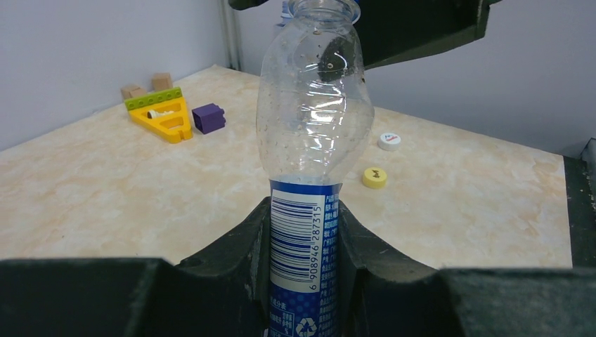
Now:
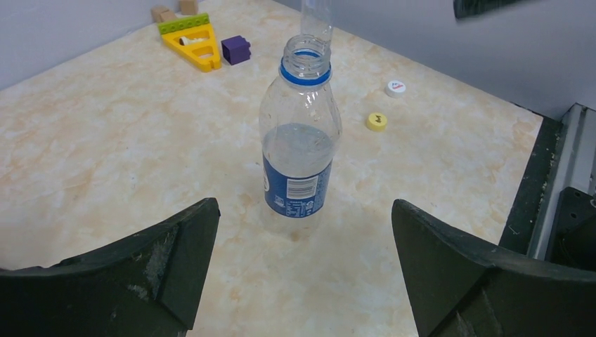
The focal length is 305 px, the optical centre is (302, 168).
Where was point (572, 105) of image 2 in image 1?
[588, 141]
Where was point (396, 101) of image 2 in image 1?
[392, 154]
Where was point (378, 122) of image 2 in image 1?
[376, 177]
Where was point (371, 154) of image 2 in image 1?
[374, 216]
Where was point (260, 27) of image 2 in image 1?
[237, 97]
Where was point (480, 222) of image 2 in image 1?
hidden
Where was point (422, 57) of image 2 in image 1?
[410, 111]
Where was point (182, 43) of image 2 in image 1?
[150, 116]
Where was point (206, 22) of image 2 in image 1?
[179, 95]
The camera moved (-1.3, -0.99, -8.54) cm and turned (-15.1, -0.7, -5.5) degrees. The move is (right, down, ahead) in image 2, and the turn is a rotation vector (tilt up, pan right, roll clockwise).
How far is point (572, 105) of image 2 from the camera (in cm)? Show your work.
In image 1: (588, 141)
Lens distortion: small
Without the rotation = (588, 141) rotated by (15.1, 0.7, 5.5) degrees = (615, 86)
Parallax in x = 615 − 572 = 43 px
Pixels from centre = 615 − 302 = 313 px
Depth = (focal length × move right − pixels from centre × move ahead) ÷ parallax = (305 × (-1.3) − 313 × (-8.54)) ÷ 43 = (-396.5 − (-2673.02)) ÷ 43 = 2276.52 ÷ 43 = 52.9 cm
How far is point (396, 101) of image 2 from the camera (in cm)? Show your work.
In image 1: (392, 154)
Lens distortion: small
Without the rotation = (392, 154) rotated by (15.1, 0.7, 5.5) degrees = (405, 80)
Parallax in y = 80 − 101 = -21 px
Pixels from centre = 80 − 168 = -88 px
Depth = (focal length × move down − pixels from centre × move ahead) ÷ parallax = (305 × (-0.99) − (-88) × (-8.54)) ÷ (-21) = (-301.95 − 751.52) ÷ (-21) = -1053.47 ÷ (-21) = 50.2 cm
